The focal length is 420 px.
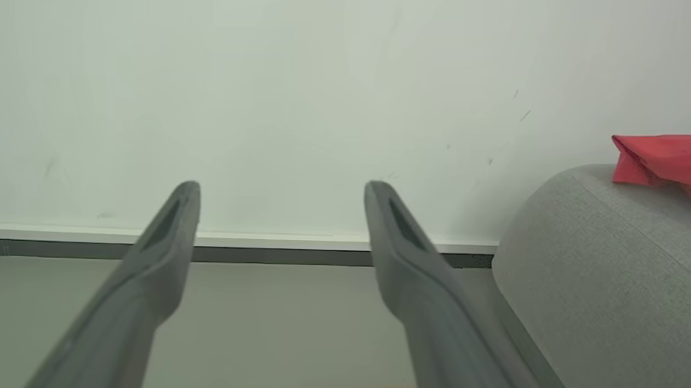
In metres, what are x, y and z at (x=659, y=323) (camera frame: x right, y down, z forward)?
(0.332, 0.138, 0.481)

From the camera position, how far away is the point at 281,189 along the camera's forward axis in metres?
0.70

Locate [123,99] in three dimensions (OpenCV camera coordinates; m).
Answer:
(-0.324, -0.139, 0.558)

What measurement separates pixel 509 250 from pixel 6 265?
0.84 metres

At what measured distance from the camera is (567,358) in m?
0.58

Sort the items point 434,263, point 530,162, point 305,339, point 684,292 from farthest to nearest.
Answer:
1. point 530,162
2. point 305,339
3. point 684,292
4. point 434,263

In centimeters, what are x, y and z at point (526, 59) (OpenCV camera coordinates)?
(28.2, -21.2, 67.9)

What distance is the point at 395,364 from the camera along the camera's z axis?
0.67 m

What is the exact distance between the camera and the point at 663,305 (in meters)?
0.48

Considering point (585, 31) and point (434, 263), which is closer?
point (434, 263)

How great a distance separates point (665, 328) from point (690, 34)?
1.719ft

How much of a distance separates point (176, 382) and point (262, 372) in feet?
0.41

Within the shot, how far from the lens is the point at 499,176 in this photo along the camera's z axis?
790 millimetres

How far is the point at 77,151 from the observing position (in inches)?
22.77

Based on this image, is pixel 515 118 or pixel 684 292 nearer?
pixel 684 292

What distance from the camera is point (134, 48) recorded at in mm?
526

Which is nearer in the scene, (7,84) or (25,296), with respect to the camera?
(7,84)

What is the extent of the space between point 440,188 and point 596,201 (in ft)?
0.81

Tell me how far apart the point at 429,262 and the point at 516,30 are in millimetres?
665

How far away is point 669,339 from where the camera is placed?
46.9 centimetres

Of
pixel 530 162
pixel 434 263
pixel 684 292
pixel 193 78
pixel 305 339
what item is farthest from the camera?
pixel 530 162

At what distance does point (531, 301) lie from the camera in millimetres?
639

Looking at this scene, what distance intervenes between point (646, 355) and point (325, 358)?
0.40 meters
